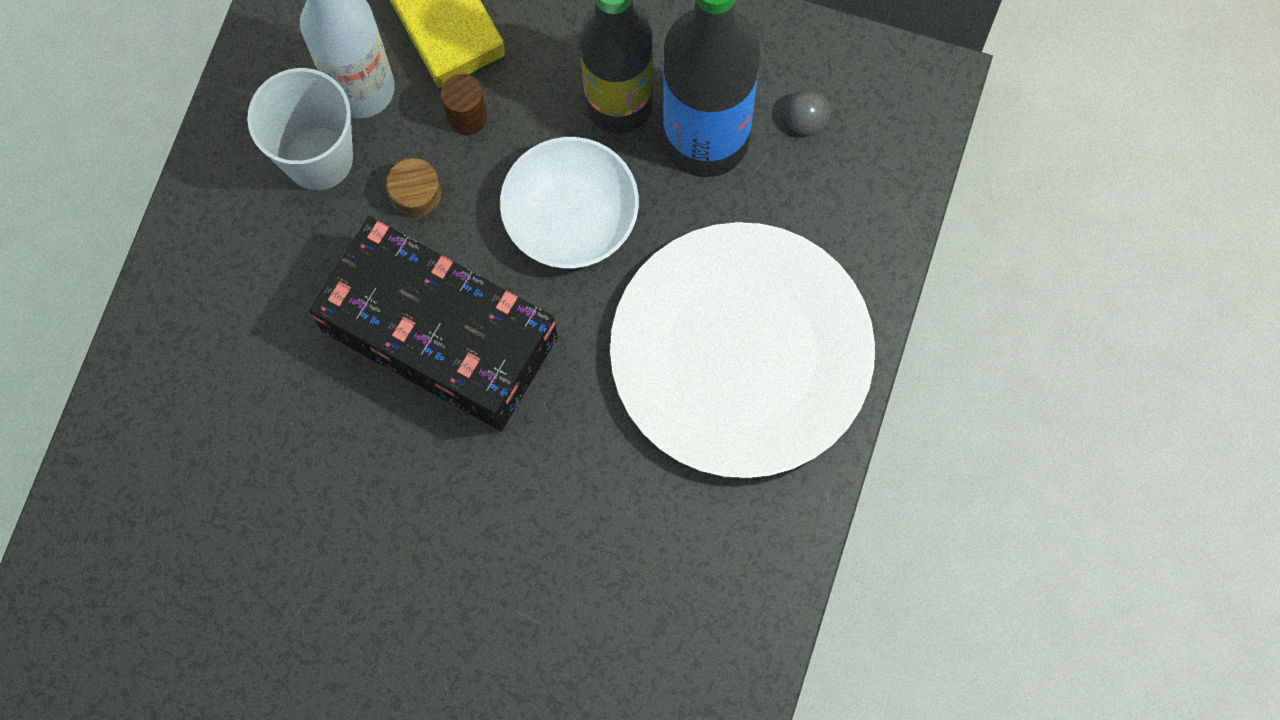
Query: Depth to the point at column 970, row 208, please. [cm]
Result: 241cm
Query: Looking at this photo, would you say the point at column 946, row 662 is nearer to the camera than the cup at column 304, row 126? Yes or no?
Result: no
Query: what depth is the cylinder at column 464, row 104 at
[cm]
Result: 168cm
Query: How far into the scene is the bottle at column 709, row 88, counting from the camera? [cm]
Result: 153cm
Query: How far is the cylinder at column 464, row 104 from the cup at column 304, row 126? [cm]
Result: 15cm
Query: What's nearer the camera in this picture, the point at column 893, row 435 or the ball at column 807, row 111?
Result: the ball at column 807, row 111
Query: Need depth of the point at column 833, row 348 from the camera. [cm]
Result: 166cm
Query: Please tell me the depth of the point at column 95, row 191 as seen from the camera. [cm]
Result: 243cm
